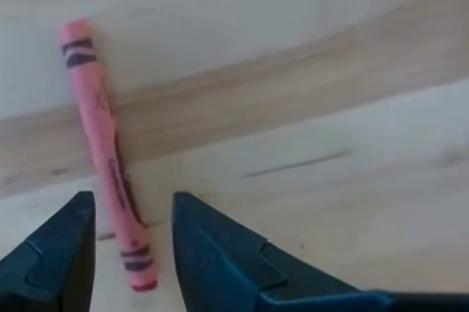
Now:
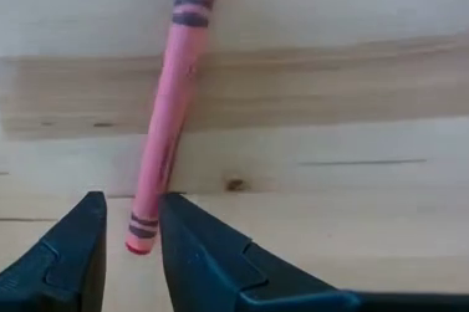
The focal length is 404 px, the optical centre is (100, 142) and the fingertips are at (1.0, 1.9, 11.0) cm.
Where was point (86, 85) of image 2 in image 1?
[34, 138]
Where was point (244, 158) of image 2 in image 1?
[191, 179]
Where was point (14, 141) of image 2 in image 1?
out of view
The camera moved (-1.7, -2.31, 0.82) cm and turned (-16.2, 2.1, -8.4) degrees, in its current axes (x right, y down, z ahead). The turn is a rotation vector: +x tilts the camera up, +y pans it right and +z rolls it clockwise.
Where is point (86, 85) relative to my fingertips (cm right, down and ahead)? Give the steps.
Same point in image 1: (34, 138)
Lens distortion: small
Without the rotation = (34, 138) rotated by (16.2, -2.1, 8.4) degrees = (25, 9)
Parallax in y = 9 - 85 = -76 px
Pixels from centre = 9 - 142 = -133 px
Depth = (focal length * move down - pixels from centre * move ahead) / parallax = (404 * (-2.31) - (-133) * 0.82) / (-76) = (-933.24 - (-109.06)) / (-76) = -824.18 / (-76) = 10.8 cm
Right of the camera = (x - centre x) * depth / focal length = (86 - 100) * 10.8 / 404 = -0.4 cm
Down from the camera = (y - centre y) * depth / focal length = (85 - 142) * 10.8 / 404 = -1.5 cm
From the fingertips = (right, down, depth) - fingertips = (-0.4, -1.5, 10.8) - (1.0, 1.9, 11.0) = (-1.4, -3.4, -0.2) cm
Would the fingertips close on that exact spot? no
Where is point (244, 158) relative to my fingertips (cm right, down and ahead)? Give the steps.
Same point in image 1: (191, 179)
Lens distortion: small
Without the rotation = (191, 179) rotated by (16.2, -2.1, 8.4) degrees = (178, 76)
Parallax in y = 76 - 158 = -82 px
Pixels from centre = 76 - 142 = -66 px
Depth = (focal length * move down - pixels from centre * move ahead) / parallax = (404 * (-2.31) - (-66) * 0.82) / (-82) = (-933.24 - (-54.12)) / (-82) = -879.12 / (-82) = 10.7 cm
Right of the camera = (x - centre x) * depth / focal length = (244 - 100) * 10.7 / 404 = 3.8 cm
Down from the camera = (y - centre y) * depth / focal length = (158 - 142) * 10.7 / 404 = 0.4 cm
From the fingertips = (right, down, depth) - fingertips = (3.8, 0.4, 10.7) - (1.0, 1.9, 11.0) = (2.8, -1.5, -0.3) cm
Would the fingertips close on that exact spot? maybe
